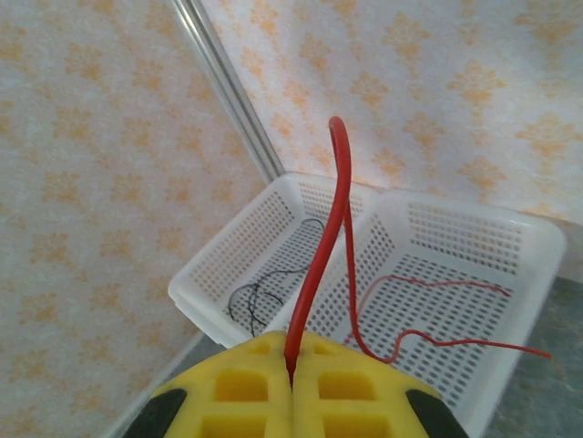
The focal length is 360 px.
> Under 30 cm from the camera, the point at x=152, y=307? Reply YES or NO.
NO
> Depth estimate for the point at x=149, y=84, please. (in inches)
It's 22.9 in away.
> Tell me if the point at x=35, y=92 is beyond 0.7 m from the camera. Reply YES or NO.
NO
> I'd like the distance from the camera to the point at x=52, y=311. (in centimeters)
About 55.1 cm from the camera.
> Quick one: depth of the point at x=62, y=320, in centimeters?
Close to 56.4 cm.
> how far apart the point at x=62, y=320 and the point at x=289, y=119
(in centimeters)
Roughly 50.5 cm.
